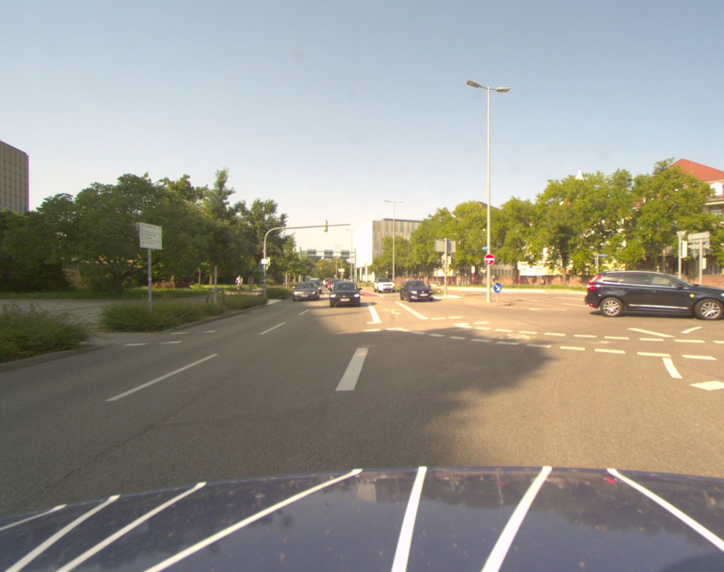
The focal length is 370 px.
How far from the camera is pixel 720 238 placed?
4180 centimetres

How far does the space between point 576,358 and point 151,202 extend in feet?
83.5

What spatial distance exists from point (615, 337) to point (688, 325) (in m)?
3.84

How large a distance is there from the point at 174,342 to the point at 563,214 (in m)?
42.7

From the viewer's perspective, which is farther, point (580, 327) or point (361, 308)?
point (361, 308)

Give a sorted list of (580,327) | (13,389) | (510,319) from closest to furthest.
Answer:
(13,389) → (580,327) → (510,319)

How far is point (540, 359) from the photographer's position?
22.4 feet

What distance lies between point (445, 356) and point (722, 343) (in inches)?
259

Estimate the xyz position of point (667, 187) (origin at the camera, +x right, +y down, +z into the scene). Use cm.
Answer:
(4150, -1336, 4346)

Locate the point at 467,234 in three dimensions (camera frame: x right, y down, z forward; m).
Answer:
(23.22, -10.98, 76.26)

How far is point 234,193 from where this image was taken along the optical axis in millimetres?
18728

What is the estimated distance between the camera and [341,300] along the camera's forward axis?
20.7 metres

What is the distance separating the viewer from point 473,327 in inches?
464

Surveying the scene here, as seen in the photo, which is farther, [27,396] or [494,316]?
[494,316]

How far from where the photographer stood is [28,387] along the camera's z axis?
277 inches

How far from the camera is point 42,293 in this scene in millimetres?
30517

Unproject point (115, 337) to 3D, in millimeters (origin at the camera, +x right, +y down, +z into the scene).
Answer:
(-7000, 1520, 12237)

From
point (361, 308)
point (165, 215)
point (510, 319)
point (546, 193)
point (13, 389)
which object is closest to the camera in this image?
point (13, 389)

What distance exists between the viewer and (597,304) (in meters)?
12.1

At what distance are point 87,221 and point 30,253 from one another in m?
3.13

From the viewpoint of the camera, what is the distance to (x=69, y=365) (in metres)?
8.78

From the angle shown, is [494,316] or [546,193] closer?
[494,316]

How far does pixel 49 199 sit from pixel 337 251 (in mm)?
52849
